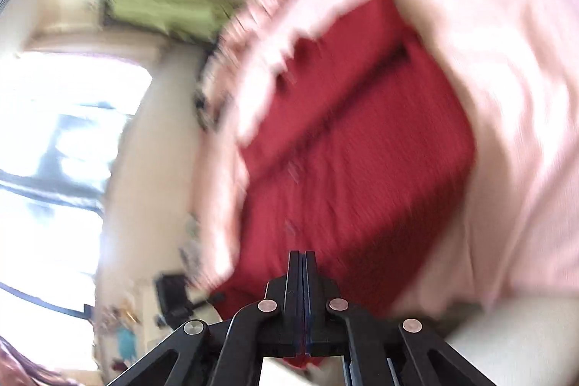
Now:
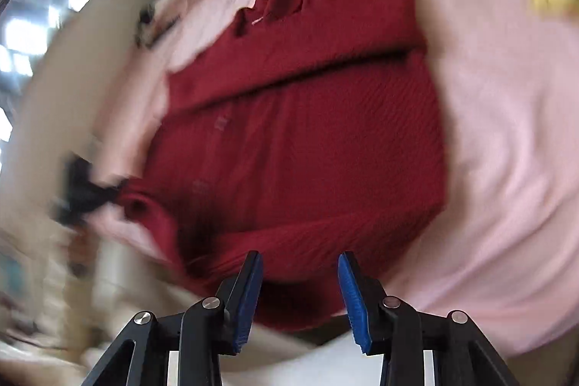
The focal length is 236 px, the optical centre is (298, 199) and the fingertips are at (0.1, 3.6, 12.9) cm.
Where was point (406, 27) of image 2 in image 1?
[395, 26]
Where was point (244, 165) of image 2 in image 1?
[319, 200]
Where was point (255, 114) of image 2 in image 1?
[316, 154]
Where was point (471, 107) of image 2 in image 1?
[472, 62]
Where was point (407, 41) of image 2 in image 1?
[400, 38]
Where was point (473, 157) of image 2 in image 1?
[493, 107]
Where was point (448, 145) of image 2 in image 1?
[469, 109]
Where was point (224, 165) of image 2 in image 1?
[304, 206]
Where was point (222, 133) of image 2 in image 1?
[294, 180]
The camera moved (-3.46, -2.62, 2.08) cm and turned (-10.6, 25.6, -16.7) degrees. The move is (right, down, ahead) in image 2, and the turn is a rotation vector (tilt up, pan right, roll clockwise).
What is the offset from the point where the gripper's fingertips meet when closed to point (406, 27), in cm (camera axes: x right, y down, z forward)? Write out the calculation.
Match in image 1: (395, 26)
Lens distortion: too large to triangulate
Depth ≈ 17.1 cm
Right of the camera ≈ 11.0 cm
Down from the camera ≈ -17.4 cm
From the fingertips = (right, down, depth) - fingertips = (11.0, -17.4, 17.1) - (0.1, 3.6, 12.9) = (10.9, -21.0, 4.2) cm
Would closing now pinch that exact spot? no
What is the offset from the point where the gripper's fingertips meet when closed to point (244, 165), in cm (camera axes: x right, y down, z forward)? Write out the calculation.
Match in image 1: (319, 200)
Lens distortion: too large to triangulate
Depth ≈ 24.5 cm
Right of the camera ≈ -5.8 cm
Down from the camera ≈ -3.7 cm
From the fingertips = (right, down, depth) - fingertips = (-5.8, -3.7, 24.5) - (0.1, 3.6, 12.9) = (-5.9, -7.3, 11.6) cm
Would closing now pinch that exact spot? no
